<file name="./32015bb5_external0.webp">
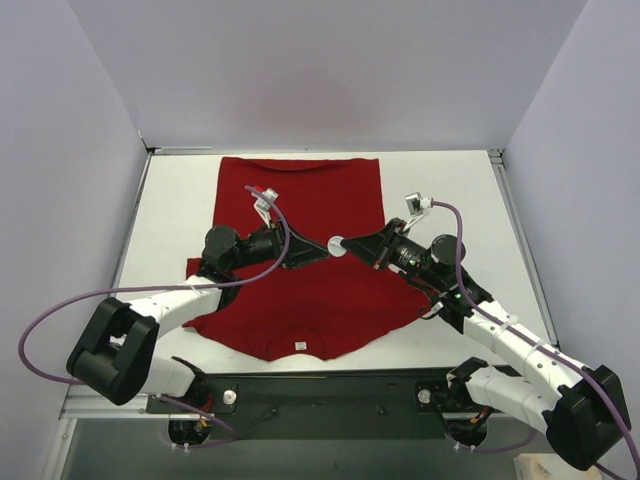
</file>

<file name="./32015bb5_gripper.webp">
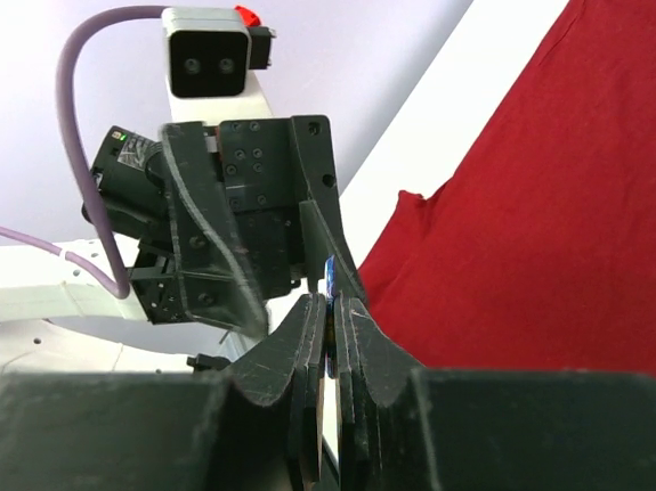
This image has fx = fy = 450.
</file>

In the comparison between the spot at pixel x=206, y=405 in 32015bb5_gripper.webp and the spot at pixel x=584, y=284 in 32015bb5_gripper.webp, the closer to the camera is the spot at pixel x=206, y=405 in 32015bb5_gripper.webp.
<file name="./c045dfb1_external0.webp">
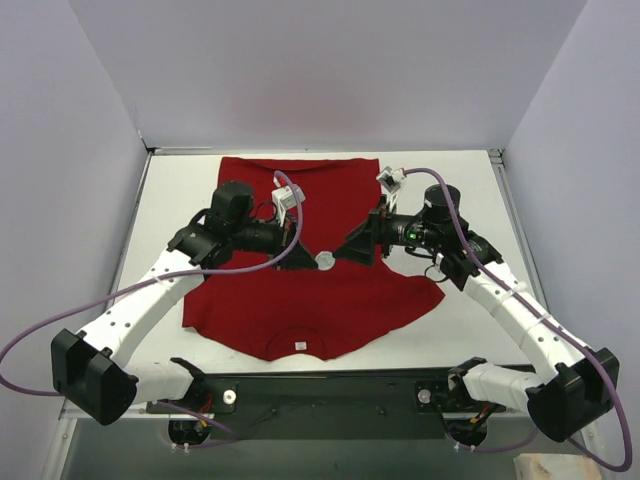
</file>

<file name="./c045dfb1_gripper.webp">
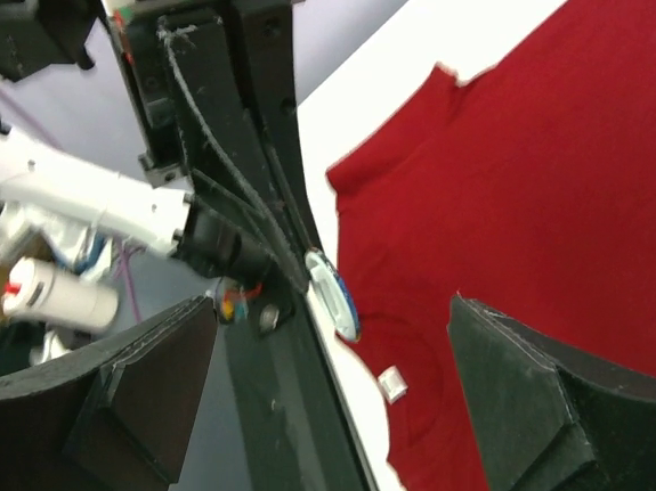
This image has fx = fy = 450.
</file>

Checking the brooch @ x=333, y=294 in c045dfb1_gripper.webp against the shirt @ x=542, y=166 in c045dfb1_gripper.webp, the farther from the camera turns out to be the shirt.
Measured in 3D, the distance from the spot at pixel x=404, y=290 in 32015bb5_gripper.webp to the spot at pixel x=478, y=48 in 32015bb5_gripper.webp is 0.414 m.
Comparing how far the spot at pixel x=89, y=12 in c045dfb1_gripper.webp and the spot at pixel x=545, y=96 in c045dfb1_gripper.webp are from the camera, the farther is the spot at pixel x=545, y=96 in c045dfb1_gripper.webp.
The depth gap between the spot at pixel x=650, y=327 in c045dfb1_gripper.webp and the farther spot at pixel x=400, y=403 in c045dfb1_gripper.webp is 0.096 m.
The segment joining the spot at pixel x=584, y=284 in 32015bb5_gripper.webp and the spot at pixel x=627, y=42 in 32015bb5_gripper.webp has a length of 0.283 m.
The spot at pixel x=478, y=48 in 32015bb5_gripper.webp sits 0.680 m from the camera.
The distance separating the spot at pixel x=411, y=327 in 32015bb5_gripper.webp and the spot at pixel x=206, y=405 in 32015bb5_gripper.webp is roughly 0.479 m.
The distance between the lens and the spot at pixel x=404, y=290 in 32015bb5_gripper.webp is 0.532 m.
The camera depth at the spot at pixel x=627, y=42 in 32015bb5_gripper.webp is 0.460 m.
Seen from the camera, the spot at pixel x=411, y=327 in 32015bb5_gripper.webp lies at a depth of 0.495 m.
